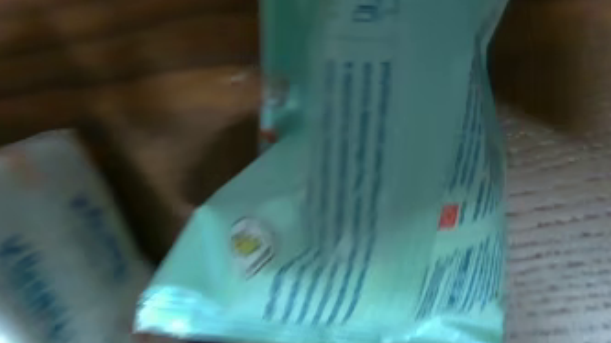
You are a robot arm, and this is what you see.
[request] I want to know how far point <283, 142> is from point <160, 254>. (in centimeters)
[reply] 5.3
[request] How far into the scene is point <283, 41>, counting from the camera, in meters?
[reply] 0.137
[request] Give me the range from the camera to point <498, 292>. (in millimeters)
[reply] 132
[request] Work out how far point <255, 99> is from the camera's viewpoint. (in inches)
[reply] 5.9
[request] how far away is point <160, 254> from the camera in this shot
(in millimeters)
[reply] 167
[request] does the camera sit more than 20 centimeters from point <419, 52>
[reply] nope
